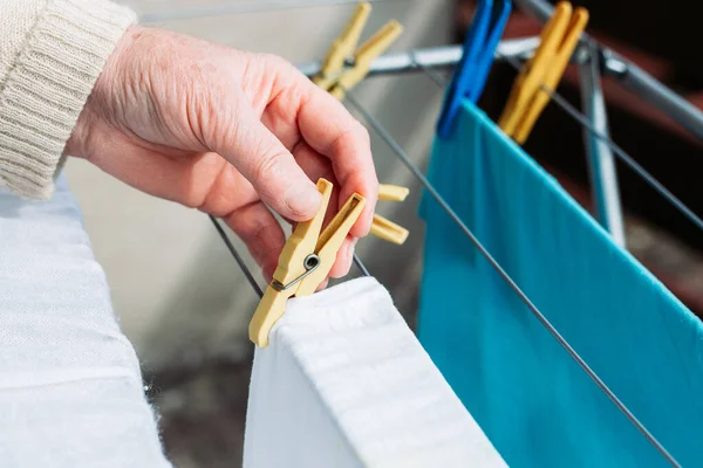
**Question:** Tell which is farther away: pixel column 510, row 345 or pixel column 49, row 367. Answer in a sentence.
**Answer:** Checking pixel column 510, row 345 against pixel column 49, row 367, the farther from the camera turns out to be pixel column 510, row 345.

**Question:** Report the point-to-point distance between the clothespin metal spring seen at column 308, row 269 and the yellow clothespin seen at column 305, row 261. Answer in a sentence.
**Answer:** The distance from the clothespin metal spring seen at column 308, row 269 to the yellow clothespin seen at column 305, row 261 is 4 mm.

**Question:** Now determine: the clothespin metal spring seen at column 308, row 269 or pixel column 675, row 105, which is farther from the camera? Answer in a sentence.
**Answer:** In this photo, of the clothespin metal spring seen at column 308, row 269 and pixel column 675, row 105, the more distant one is pixel column 675, row 105.

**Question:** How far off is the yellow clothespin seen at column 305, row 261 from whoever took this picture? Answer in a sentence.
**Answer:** In camera coordinates, the yellow clothespin seen at column 305, row 261 has a depth of 450 mm.

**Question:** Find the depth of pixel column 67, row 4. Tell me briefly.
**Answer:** The depth at pixel column 67, row 4 is 504 mm.

